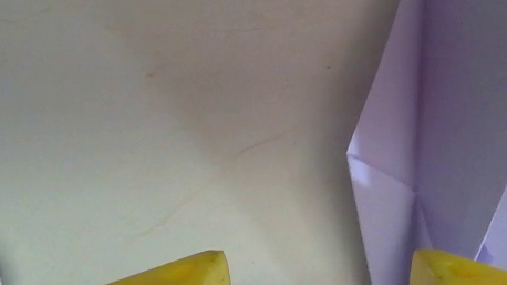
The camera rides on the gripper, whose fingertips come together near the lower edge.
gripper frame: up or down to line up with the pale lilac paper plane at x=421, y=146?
down
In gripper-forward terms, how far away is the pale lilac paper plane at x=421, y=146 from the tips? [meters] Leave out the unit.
0.095
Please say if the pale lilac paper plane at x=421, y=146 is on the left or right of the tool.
right
